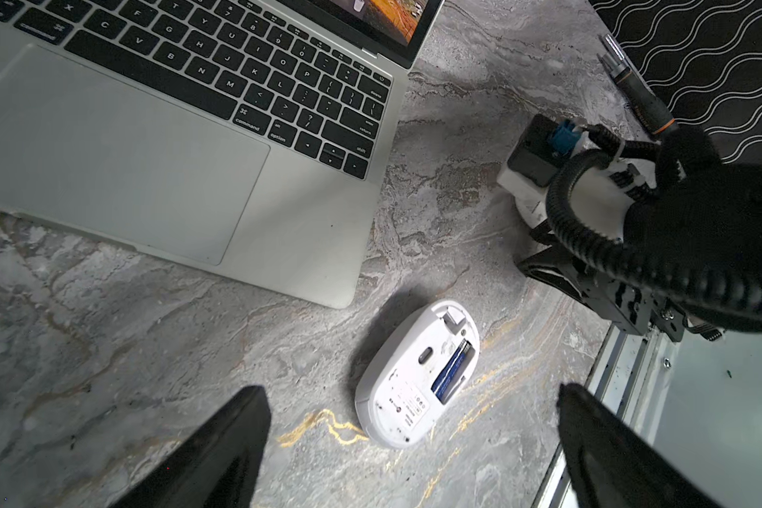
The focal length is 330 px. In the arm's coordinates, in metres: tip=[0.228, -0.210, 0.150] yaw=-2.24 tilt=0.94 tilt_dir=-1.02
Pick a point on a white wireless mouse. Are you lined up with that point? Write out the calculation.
White wireless mouse: pixel (419, 371)
Going straight down, the gripper lands at: (322, 383)
Gap right in the image ≈ 0.056 m
Gap up in the image ≈ 0.006 m
Image right, in the arm's axes = (cos(yaw), sin(yaw)) = (cos(-2.24), sin(-2.24)) = (-0.620, -0.784)
Image up, in the arm's axes = (-sin(yaw), cos(yaw)) = (0.784, -0.620)
Move = gap right * image right + gap up * image up = 0.056 * (-0.620, -0.784) + 0.006 * (0.784, -0.620) = (-0.030, -0.048) m
Target = tip + move = (0.228, -0.210) + (-0.030, -0.048) = (0.198, -0.258) m
Length of the move = sqrt((-0.030)^2 + (-0.048)^2) = 0.057 m
Lined up (within 0.02 m)? 0.057 >= 0.02, so no
